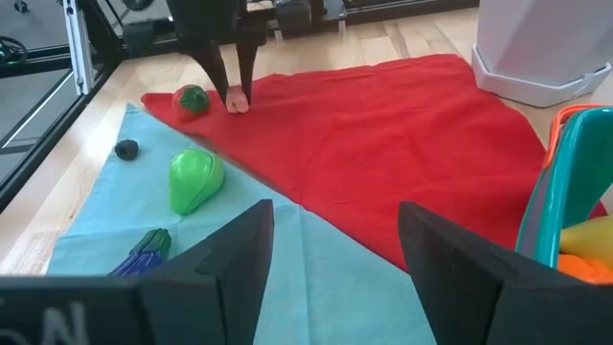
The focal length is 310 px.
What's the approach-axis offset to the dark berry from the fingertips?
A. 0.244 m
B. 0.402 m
A.

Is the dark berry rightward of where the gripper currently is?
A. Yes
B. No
B.

